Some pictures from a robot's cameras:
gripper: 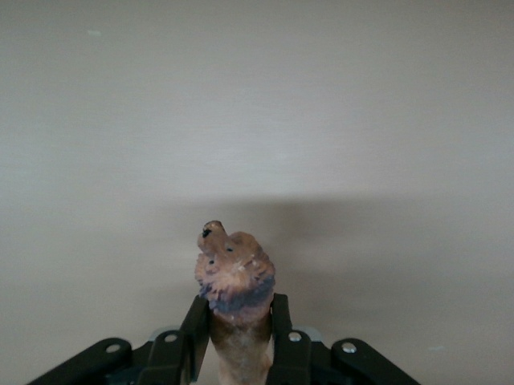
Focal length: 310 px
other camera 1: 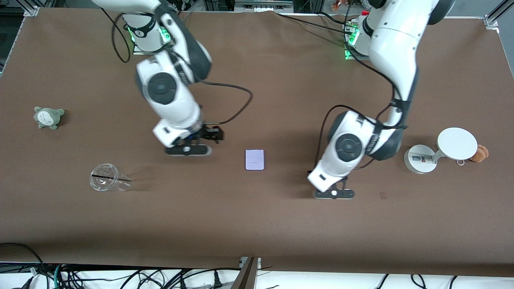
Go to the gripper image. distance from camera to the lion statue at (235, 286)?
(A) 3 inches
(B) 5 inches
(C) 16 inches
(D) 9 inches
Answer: (B)
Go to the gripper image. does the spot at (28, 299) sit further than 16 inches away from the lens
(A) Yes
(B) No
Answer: (B)
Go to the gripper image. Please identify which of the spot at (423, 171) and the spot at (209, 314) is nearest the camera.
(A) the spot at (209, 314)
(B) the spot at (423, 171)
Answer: (A)
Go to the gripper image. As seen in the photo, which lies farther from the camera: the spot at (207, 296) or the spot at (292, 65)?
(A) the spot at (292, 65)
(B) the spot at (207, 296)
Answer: (A)
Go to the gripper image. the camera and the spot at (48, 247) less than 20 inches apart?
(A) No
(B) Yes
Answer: (B)
